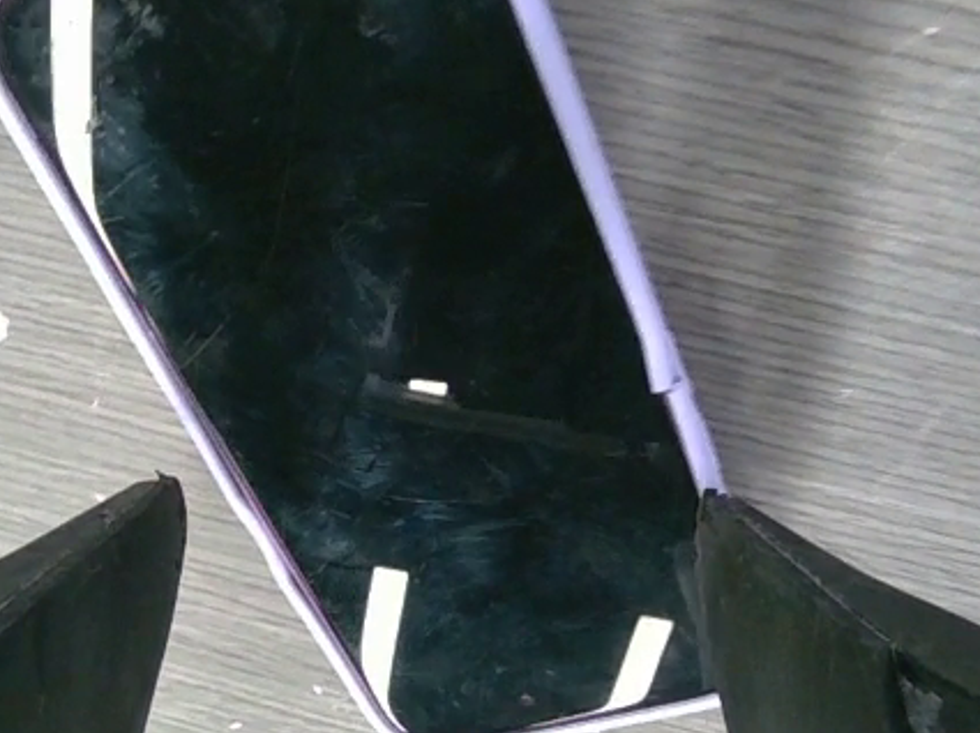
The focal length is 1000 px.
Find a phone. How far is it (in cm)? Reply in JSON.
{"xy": [273, 63], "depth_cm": 13.0}
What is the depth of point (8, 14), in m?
0.13
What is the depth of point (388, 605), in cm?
16.9
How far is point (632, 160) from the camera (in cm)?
14.1
